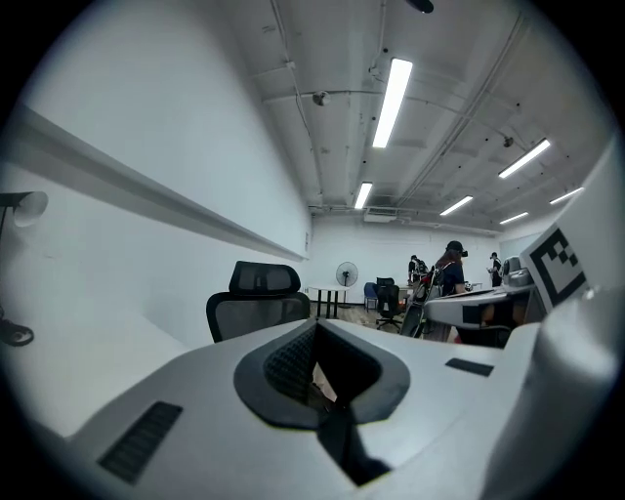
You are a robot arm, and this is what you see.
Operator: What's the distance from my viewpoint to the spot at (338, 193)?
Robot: 382.5 centimetres.
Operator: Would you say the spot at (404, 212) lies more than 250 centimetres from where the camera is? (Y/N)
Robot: Y.
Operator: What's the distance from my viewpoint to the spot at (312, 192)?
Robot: 351.7 centimetres.
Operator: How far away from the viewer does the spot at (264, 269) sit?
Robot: 71.5 centimetres.
